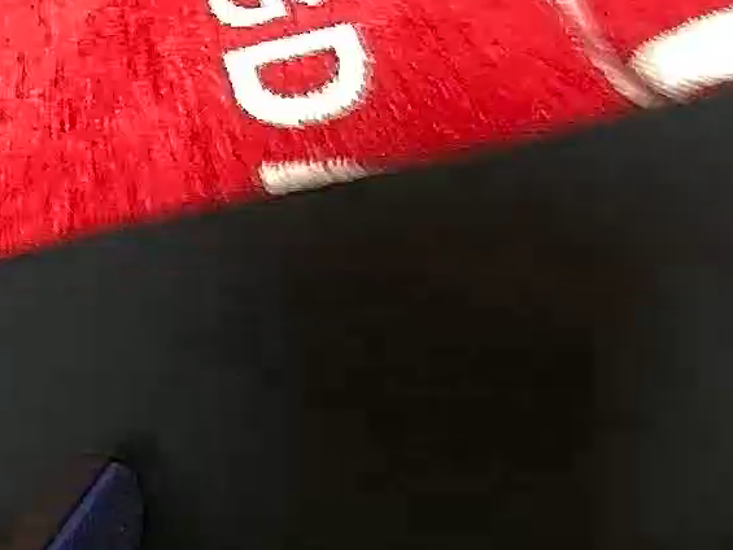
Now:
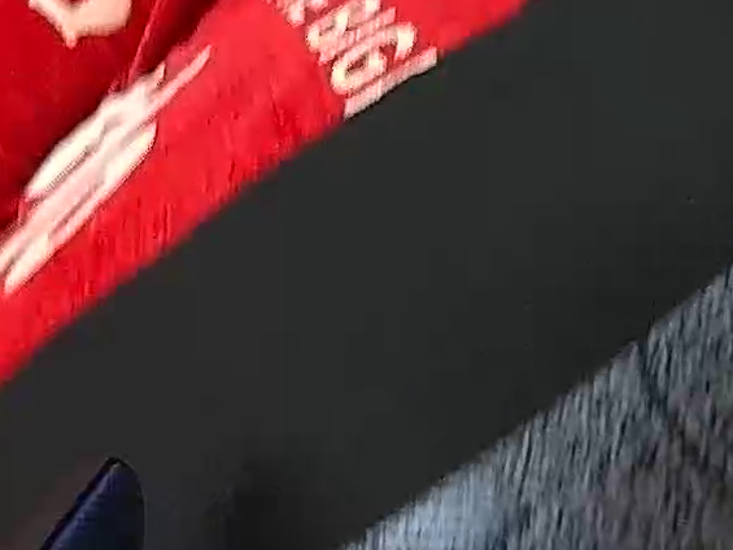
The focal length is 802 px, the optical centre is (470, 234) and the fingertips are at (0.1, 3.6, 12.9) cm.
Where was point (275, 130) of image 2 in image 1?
[123, 39]
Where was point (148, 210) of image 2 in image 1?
out of view
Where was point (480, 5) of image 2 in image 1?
out of view
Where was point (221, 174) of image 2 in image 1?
[38, 75]
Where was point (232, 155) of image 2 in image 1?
[59, 49]
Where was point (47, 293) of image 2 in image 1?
out of view
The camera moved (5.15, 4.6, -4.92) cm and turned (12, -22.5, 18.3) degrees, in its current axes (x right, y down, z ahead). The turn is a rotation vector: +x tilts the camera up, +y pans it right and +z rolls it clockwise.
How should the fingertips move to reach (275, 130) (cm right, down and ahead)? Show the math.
Same point in image 1: (123, 39)
Lens distortion: too large to triangulate
Depth ≈ 26.9 cm
Right of the camera ≈ -6.7 cm
Down from the camera ≈ -3.6 cm
Offset = (right, down, depth) − fingertips = (-6.7, -3.6, 26.9) − (0.1, 3.6, 12.9) = (-6.8, -7.2, 14.0) cm
Between the fingers? no
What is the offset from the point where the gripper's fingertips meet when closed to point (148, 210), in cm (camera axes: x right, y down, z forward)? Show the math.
Same point in image 1: out of view, so can't triangulate
Depth ≈ 29.4 cm
Right of the camera ≈ -12.5 cm
Down from the camera ≈ -0.9 cm
Offset = (right, down, depth) − fingertips = (-12.5, -0.9, 29.4) − (0.1, 3.6, 12.9) = (-12.6, -4.5, 16.5) cm
Between the fingers? no
